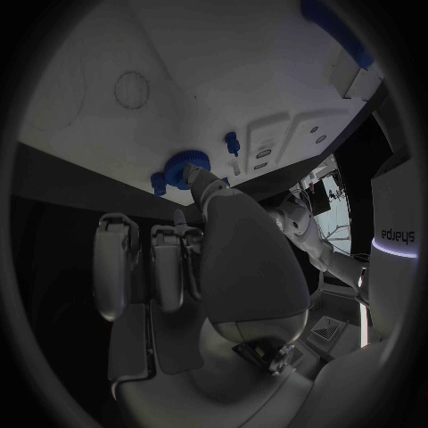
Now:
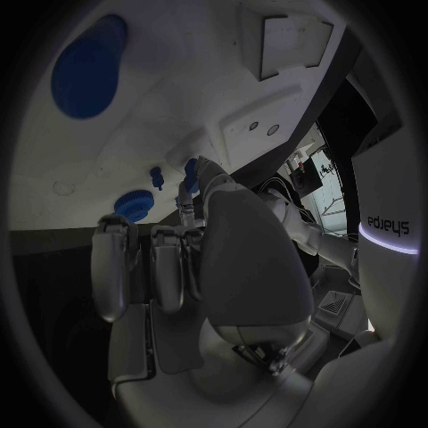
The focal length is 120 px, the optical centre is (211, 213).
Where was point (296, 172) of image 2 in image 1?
[306, 192]
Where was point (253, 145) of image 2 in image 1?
[302, 148]
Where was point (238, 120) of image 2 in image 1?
[310, 120]
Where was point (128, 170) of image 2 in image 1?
[216, 117]
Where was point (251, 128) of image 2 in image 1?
[311, 131]
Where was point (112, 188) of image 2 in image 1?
[185, 131]
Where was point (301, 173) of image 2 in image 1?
[311, 193]
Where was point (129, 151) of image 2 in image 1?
[235, 94]
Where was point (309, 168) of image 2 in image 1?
[319, 190]
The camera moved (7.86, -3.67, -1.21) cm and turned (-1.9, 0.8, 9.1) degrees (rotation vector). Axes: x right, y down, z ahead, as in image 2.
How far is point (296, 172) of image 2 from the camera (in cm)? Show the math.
In image 1: (306, 192)
Lens distortion: too large to triangulate
Depth by eye ~ 140.3 cm
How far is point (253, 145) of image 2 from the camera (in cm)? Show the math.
In image 1: (302, 148)
Lens distortion: too large to triangulate
Depth by eye ~ 18.3 cm
